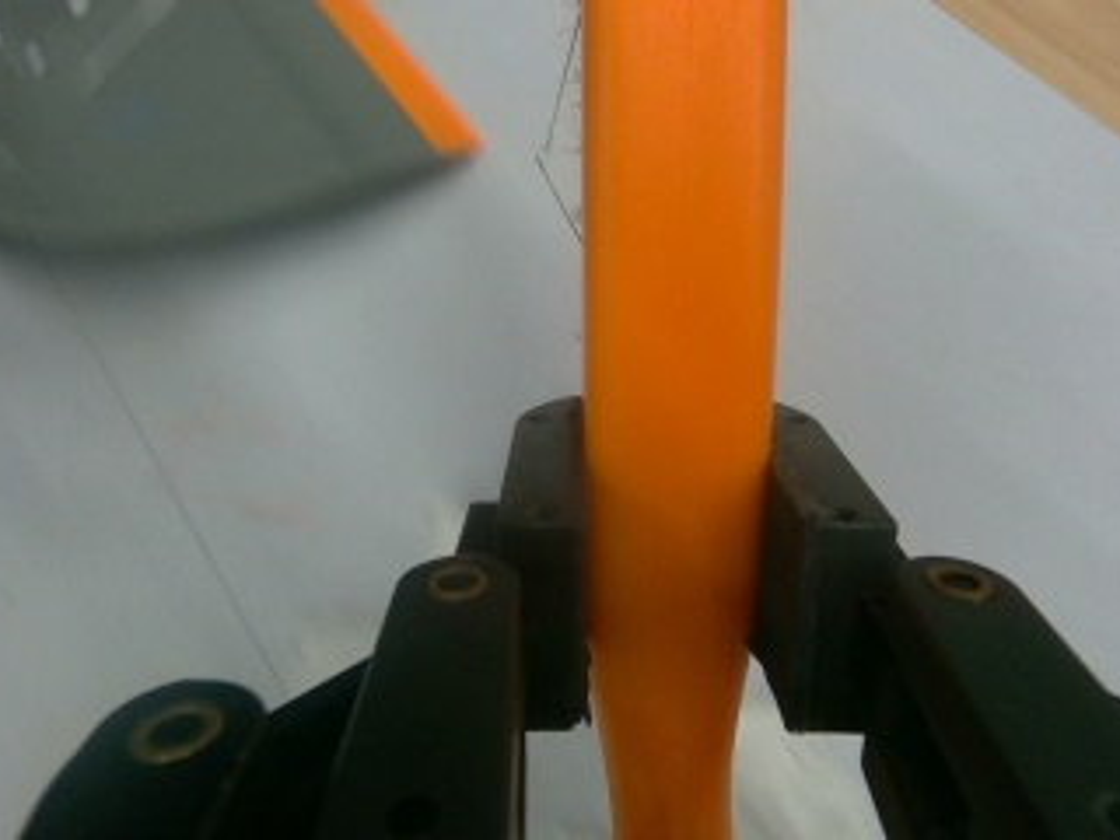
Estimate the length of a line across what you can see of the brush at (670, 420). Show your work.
Real span: about 2.1 cm
Edges: (586, 420), (771, 420)
Span in pixels = 771 - 586 = 185 px
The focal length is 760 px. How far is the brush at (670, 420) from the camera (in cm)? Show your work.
Depth = focal length * real span / span in pixels = 760 * 2.1 / 185 = 8.6 cm
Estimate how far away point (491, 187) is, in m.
0.25
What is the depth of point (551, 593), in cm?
7.7
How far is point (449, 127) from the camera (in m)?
0.25
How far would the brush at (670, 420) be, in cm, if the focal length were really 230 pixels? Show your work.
Depth = focal length * real span / span in pixels = 230 * 2.1 / 185 = 2.6 cm
